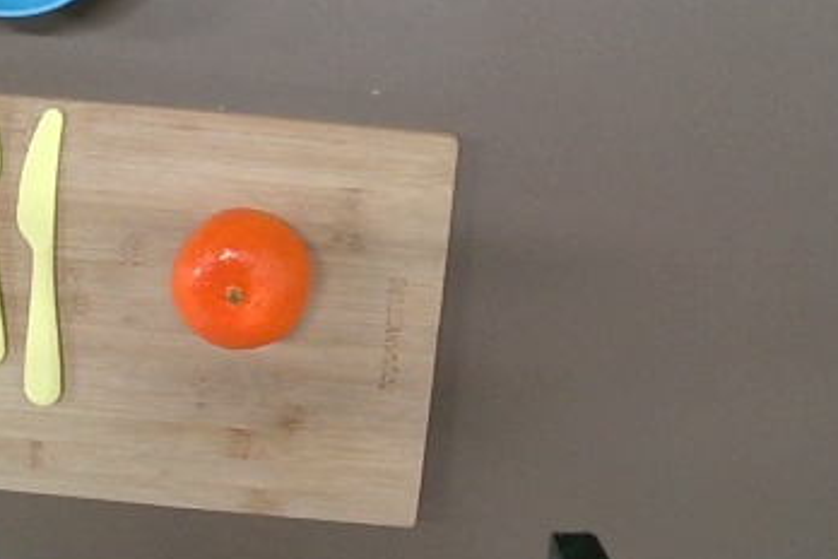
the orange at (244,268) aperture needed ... 6.9 centimeters
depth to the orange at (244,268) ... 47.7 centimeters
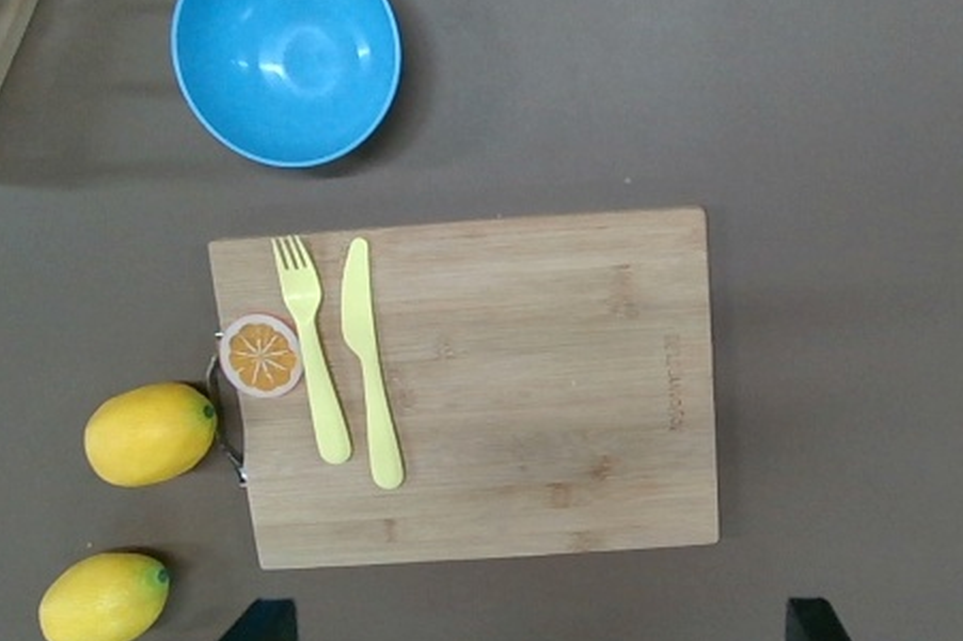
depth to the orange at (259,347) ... 55.1 centimeters
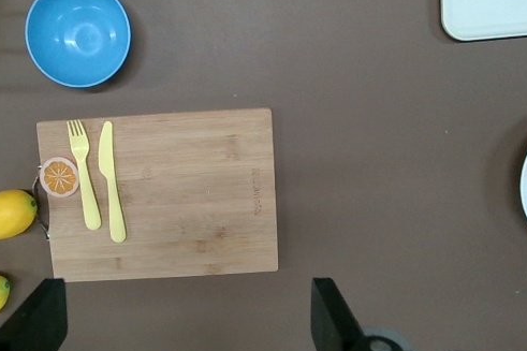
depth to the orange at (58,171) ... 58.1 centimeters
